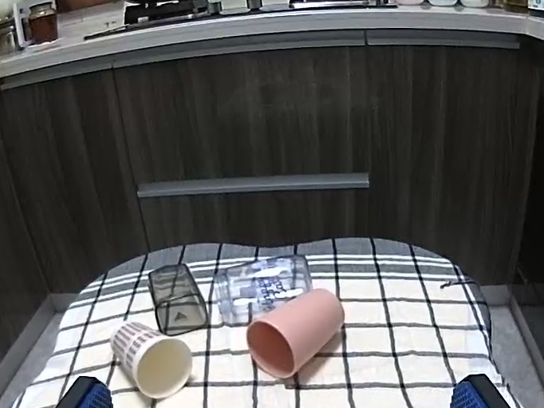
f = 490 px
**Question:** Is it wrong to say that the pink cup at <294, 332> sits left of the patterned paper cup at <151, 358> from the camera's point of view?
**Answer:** yes

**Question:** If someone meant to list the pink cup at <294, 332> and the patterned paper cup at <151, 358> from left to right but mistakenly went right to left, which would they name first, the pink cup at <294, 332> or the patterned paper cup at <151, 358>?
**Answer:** the pink cup

